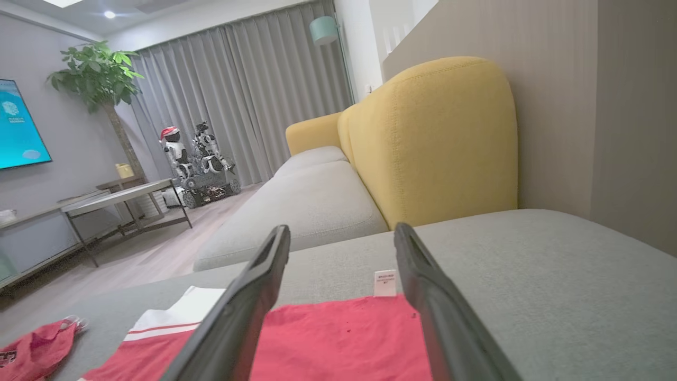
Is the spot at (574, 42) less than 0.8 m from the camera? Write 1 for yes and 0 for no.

1

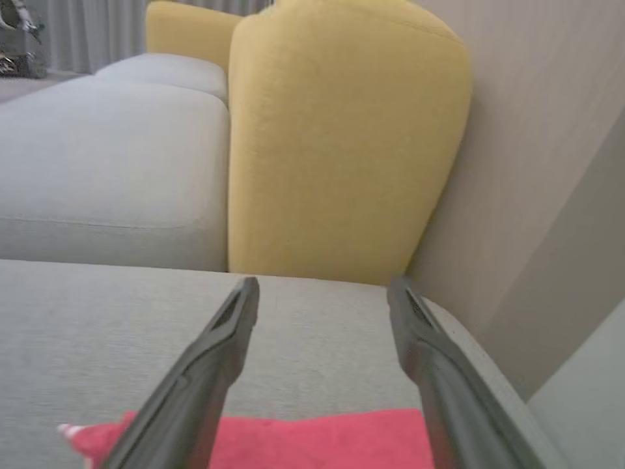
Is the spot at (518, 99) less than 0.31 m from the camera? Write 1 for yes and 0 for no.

0

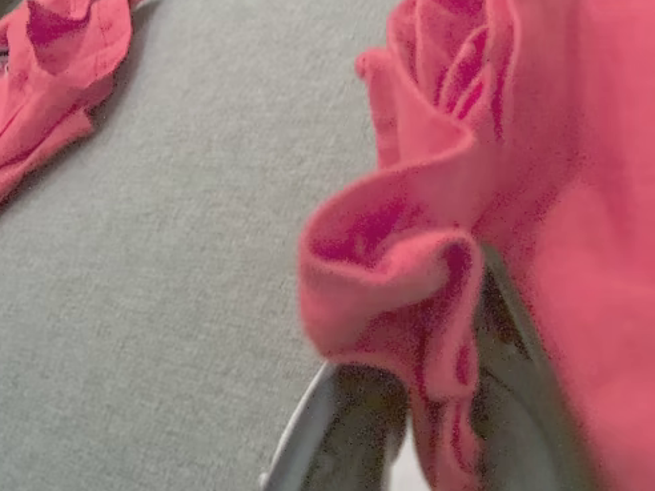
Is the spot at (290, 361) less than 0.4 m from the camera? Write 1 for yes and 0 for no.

1

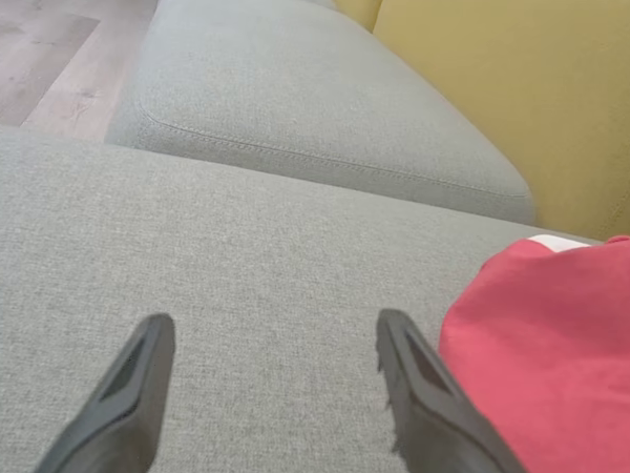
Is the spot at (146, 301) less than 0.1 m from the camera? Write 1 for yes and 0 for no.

0

